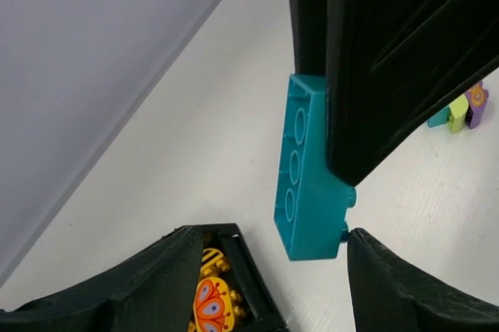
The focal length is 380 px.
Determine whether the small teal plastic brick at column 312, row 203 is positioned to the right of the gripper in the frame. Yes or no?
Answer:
Yes
